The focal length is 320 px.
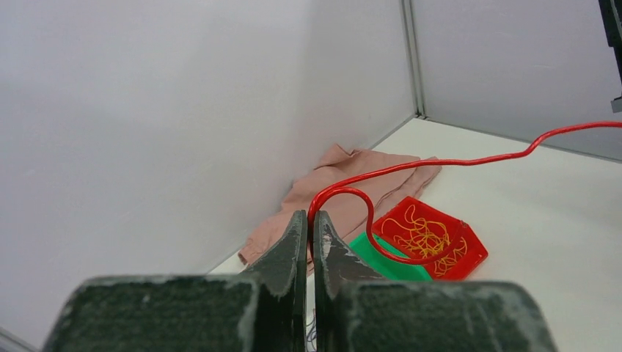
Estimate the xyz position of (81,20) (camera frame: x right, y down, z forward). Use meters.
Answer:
(-0.386, -0.259, 0.517)

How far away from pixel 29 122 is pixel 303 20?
576 mm

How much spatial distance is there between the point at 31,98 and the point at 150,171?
21.8 centimetres

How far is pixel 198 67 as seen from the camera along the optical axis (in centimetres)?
64.8

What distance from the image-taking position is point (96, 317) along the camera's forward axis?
0.03 m

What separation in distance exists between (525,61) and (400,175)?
16.08 inches

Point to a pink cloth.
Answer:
[345,176]

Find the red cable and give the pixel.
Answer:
(440, 163)

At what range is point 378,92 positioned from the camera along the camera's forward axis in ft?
3.19

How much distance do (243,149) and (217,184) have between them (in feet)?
0.34

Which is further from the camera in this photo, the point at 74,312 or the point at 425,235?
the point at 425,235

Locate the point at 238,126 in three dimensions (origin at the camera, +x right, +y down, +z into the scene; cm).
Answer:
(-18.0, -11.8, 73.9)

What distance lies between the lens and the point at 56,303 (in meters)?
0.62

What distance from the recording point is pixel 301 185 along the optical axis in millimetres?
862

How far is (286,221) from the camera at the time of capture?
0.79m

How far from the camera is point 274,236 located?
74.9 centimetres

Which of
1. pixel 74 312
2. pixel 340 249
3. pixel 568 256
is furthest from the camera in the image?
pixel 568 256

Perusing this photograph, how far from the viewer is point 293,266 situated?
0.09m

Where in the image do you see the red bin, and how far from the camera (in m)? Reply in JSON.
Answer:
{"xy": [479, 253], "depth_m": 0.560}

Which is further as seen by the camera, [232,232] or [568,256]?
[232,232]

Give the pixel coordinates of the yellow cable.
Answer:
(425, 236)
